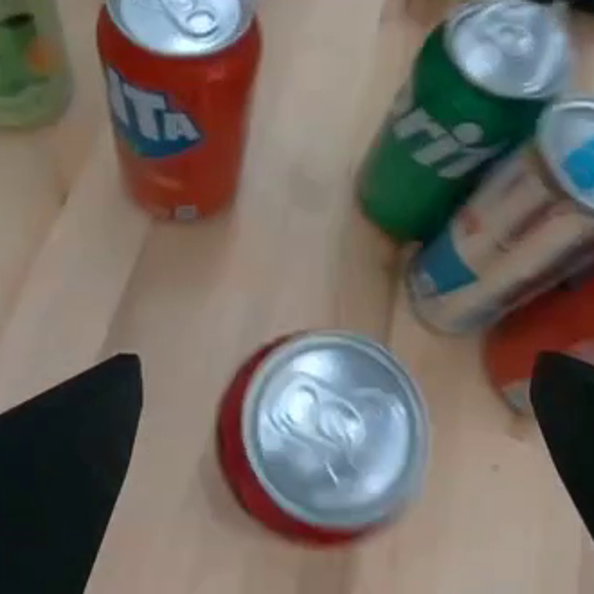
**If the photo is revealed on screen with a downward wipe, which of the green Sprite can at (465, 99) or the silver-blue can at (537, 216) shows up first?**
the green Sprite can

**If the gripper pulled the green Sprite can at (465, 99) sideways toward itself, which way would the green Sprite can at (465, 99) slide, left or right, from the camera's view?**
left

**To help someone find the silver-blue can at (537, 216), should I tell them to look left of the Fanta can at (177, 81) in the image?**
no

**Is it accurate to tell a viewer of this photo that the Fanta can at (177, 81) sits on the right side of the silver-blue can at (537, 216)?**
no

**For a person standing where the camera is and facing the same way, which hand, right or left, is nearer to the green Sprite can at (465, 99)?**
right

